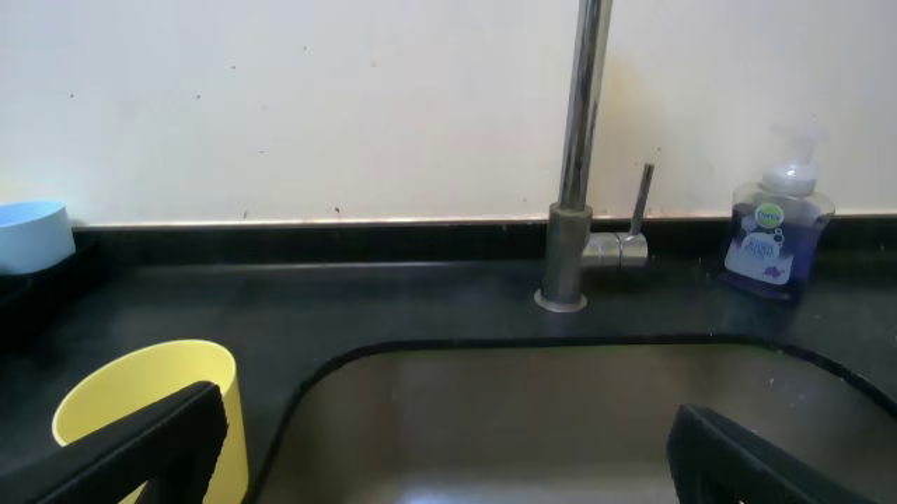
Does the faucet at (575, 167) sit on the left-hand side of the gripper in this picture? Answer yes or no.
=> No
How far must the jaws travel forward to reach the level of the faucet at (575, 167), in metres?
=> 0.307 metres
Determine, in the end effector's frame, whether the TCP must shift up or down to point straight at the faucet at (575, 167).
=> Down
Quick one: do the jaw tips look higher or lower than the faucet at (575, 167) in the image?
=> Lower
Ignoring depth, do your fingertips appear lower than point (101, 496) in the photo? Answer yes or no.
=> No
